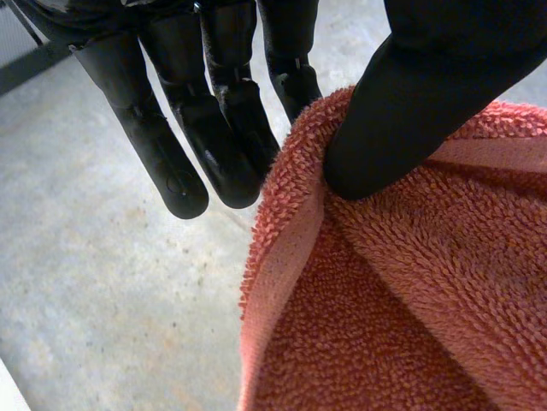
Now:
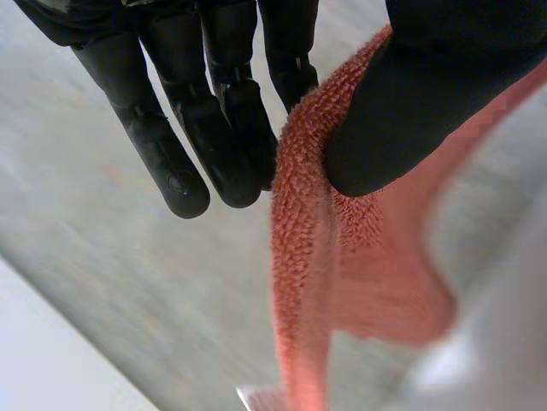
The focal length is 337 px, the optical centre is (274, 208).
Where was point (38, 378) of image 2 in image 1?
out of view
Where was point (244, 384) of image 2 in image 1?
out of view
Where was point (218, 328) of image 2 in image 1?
out of view
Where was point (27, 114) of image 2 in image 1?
[129, 348]
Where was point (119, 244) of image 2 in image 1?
out of view
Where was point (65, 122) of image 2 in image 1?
[159, 359]
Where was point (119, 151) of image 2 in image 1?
[203, 392]
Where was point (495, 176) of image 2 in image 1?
out of view
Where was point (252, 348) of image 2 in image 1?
out of view
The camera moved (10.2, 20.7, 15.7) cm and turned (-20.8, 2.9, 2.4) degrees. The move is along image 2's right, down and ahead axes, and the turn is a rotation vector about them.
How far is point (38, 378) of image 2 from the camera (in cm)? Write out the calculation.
Match in image 1: out of view, so can't triangulate
Depth ≈ 49.1 cm
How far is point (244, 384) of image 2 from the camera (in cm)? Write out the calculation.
Match in image 1: out of view, so can't triangulate
Depth ≈ 50.9 cm
